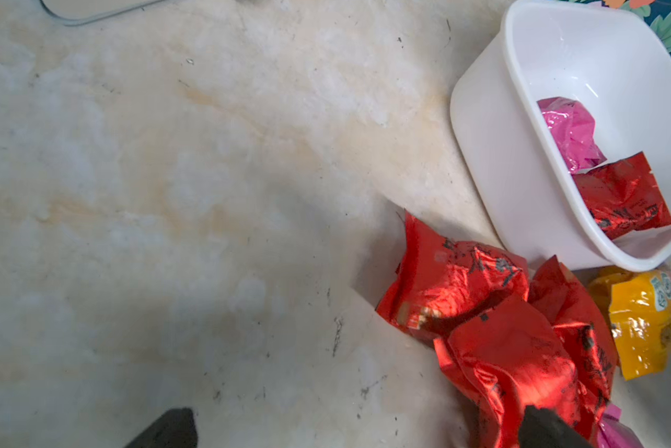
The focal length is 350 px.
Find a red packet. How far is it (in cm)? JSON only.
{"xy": [620, 191], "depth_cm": 24.4}
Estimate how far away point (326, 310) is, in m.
0.168
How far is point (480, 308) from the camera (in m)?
0.174
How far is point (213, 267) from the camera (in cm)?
15.1
